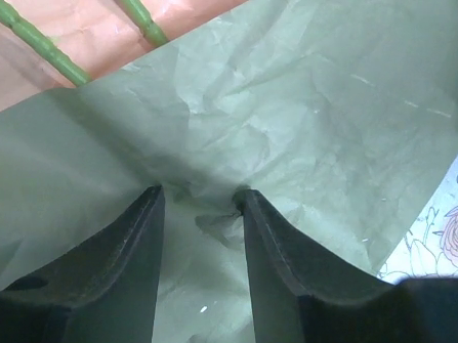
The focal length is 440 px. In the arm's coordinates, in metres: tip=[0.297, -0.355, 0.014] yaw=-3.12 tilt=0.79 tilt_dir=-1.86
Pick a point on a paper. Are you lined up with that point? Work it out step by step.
Paper: at (303, 101)
Spot straight below the gripper: (203, 196)
Error right in the picture: about 0.036 m
Error up in the picture: about 0.032 m
Picture right, in the arm's axes = (cos(yaw), sin(yaw)) = (cos(-3.12), sin(-3.12)) = (-1.000, -0.022)
Picture up, in the arm's axes = (-sin(yaw), cos(yaw)) = (0.022, -1.000)
Move = error right * picture right + error up * picture up = 0.036 * (-1.000, -0.022) + 0.032 * (0.022, -1.000) = (-0.035, -0.033) m
Target = tip + move = (0.297, -0.355) + (-0.035, -0.033) = (0.262, -0.388) m
Distance to move = sqrt((-0.035)^2 + (-0.033)^2) = 0.048 m
Lined up (within 0.02 m)? 0.048 >= 0.02, so no
